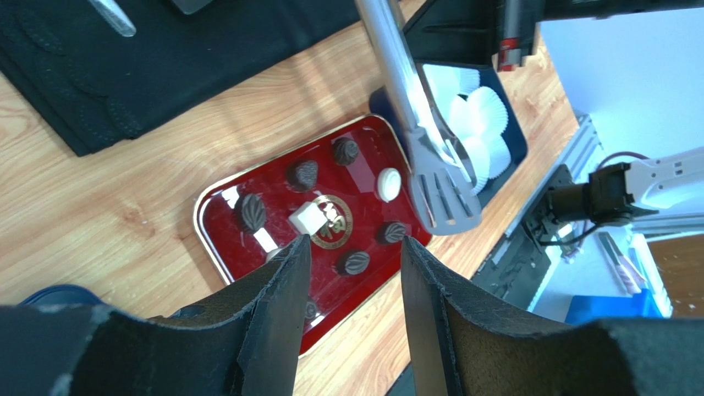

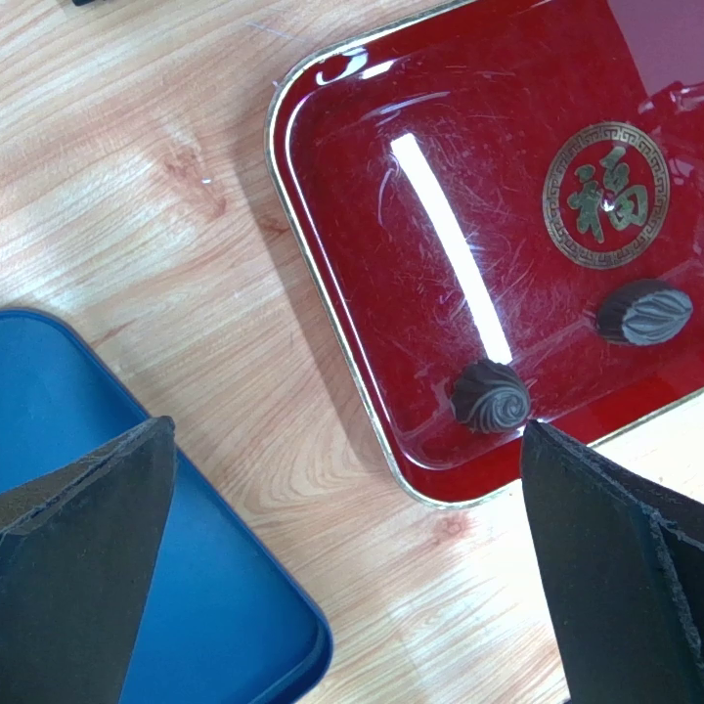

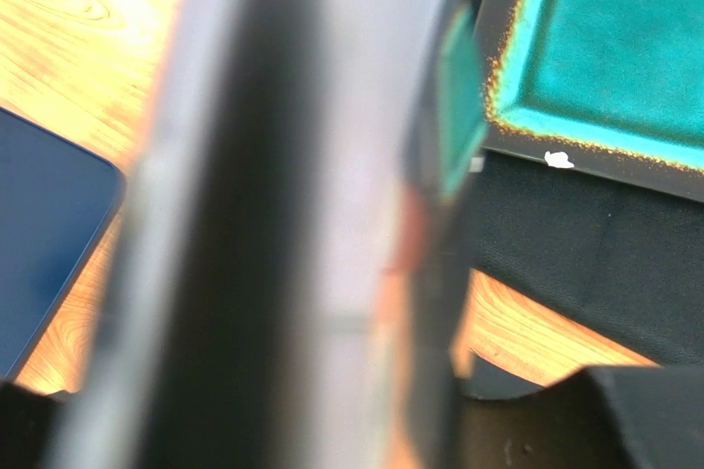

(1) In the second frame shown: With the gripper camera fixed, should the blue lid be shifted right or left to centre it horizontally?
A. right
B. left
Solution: A.
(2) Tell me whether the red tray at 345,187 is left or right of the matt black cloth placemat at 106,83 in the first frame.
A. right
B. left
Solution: A.
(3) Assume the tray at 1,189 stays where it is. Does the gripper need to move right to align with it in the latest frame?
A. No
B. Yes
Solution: A.
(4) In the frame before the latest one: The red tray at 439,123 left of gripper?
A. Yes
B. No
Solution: B.
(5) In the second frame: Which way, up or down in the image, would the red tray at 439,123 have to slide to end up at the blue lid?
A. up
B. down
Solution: B.
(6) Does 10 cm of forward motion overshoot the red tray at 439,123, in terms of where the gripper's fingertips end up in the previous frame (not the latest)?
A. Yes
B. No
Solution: B.
